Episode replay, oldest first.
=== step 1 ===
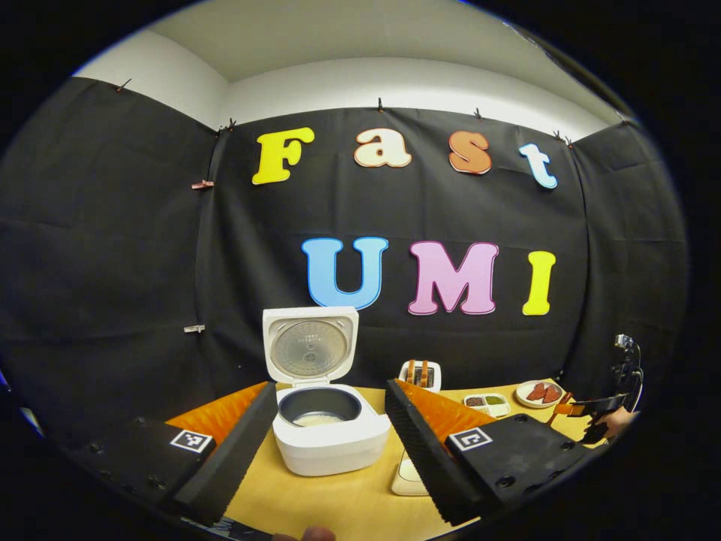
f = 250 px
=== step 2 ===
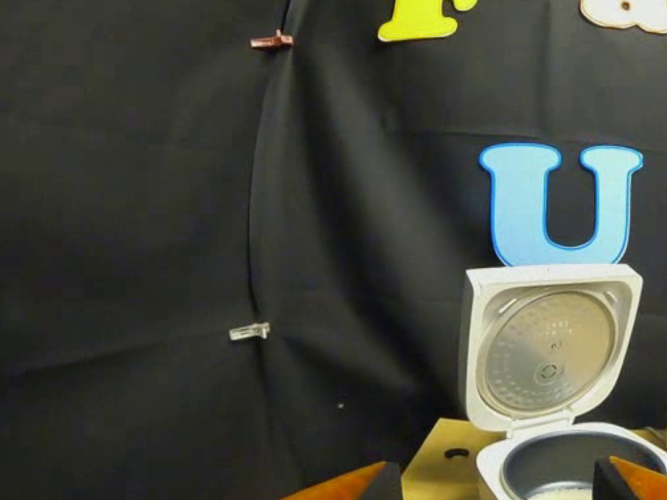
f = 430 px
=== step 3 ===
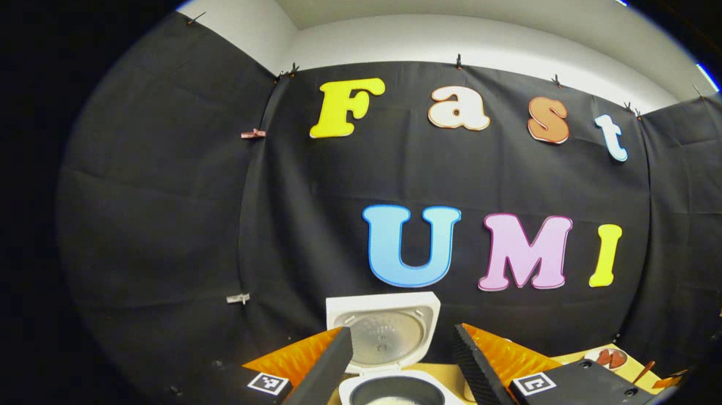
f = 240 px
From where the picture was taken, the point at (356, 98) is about 87.0 cm away.
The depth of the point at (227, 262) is 76.9 cm.
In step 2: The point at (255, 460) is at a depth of 86.3 cm.
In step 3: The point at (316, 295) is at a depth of 80.1 cm.
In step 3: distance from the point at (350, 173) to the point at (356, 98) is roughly 36.3 cm
